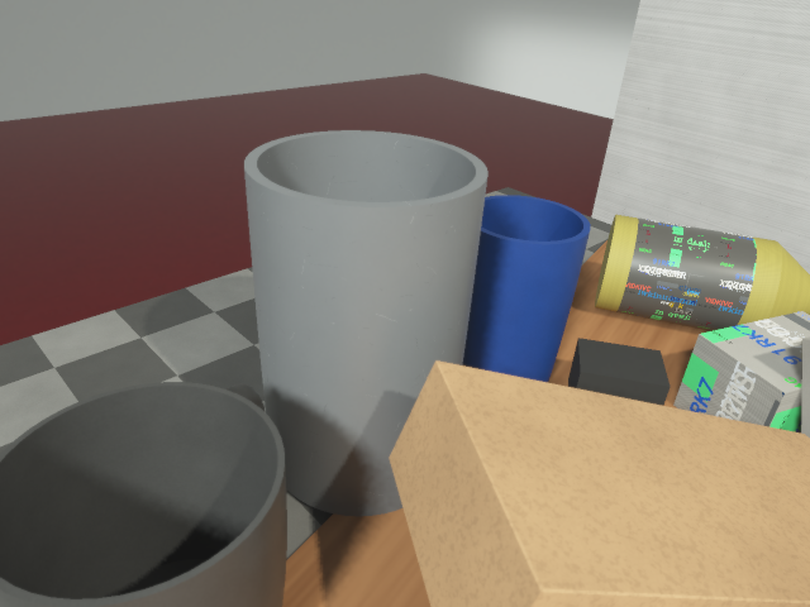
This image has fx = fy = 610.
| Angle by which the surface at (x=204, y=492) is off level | 85° |
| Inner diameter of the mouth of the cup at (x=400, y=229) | 8.5 centimetres |
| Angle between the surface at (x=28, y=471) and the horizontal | 89° |
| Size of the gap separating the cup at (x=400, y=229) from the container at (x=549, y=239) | 2.7 centimetres |
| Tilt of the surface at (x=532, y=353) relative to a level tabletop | 87° |
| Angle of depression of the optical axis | 30° |
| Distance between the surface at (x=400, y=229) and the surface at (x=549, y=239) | 17.3 centimetres |
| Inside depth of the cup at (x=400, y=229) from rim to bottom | 14.7 centimetres |
